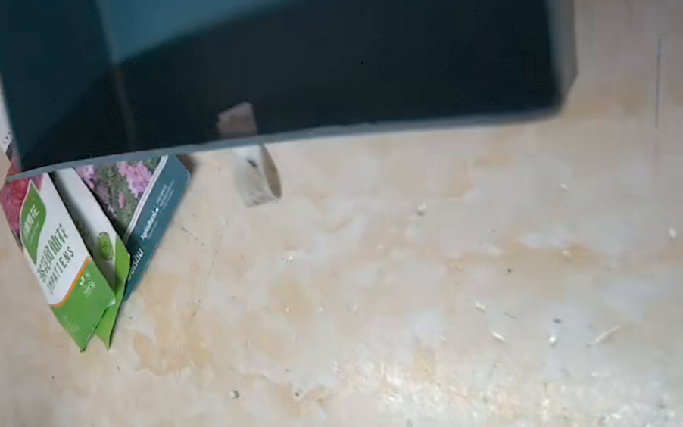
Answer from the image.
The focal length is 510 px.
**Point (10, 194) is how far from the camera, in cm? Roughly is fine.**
38 centimeters

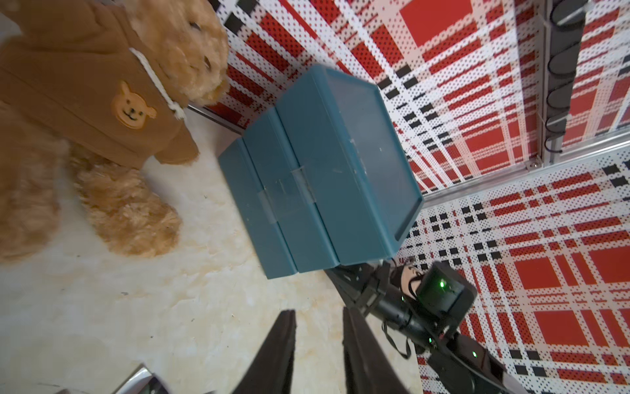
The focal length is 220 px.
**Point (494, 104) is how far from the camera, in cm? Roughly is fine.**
43 centimeters

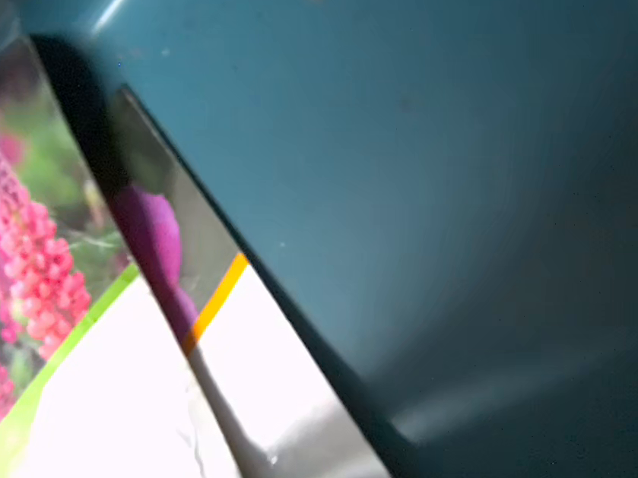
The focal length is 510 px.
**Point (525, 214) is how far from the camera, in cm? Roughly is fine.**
7 centimeters

